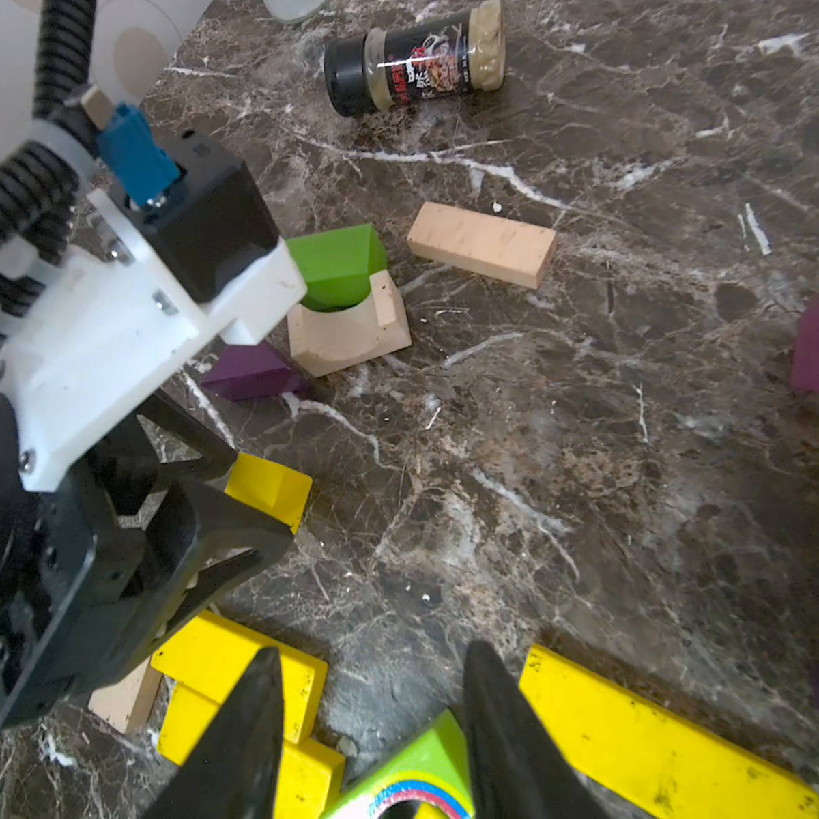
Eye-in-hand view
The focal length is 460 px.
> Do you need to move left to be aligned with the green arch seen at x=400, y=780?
nope
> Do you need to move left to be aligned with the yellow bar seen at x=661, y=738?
nope
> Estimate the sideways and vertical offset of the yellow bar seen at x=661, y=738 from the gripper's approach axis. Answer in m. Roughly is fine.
0.10 m to the right, 0.08 m down
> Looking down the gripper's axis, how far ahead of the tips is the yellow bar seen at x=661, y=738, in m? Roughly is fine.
around 0.03 m
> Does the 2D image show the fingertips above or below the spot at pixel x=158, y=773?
above
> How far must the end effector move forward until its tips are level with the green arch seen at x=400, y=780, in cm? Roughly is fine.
around 3 cm
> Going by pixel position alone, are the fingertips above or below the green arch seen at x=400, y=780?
above
